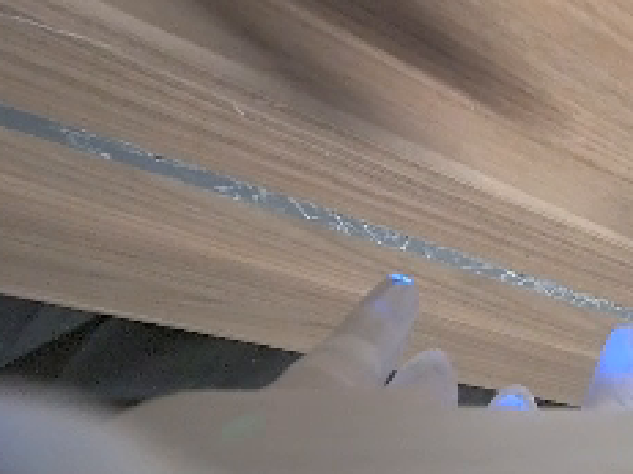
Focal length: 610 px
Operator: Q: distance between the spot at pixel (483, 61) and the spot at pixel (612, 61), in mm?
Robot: 43 mm
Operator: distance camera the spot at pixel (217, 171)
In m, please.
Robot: 0.310 m
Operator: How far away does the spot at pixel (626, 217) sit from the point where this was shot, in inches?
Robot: 10.8 in
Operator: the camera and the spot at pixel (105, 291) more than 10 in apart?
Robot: yep
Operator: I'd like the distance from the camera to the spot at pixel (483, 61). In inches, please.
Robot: 8.2 in
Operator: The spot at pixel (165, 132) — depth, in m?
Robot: 0.289 m
